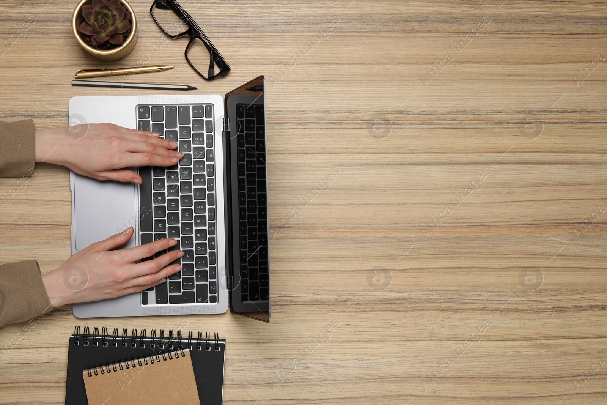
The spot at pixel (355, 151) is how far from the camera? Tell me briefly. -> The camera is 65.7 cm from the spot at pixel (355, 151).
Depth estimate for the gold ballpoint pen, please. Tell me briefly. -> About 63.2 cm.
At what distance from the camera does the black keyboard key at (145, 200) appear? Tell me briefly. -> 61.4 cm, roughly.
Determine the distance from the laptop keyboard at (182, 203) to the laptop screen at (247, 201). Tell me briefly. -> 9.0 cm
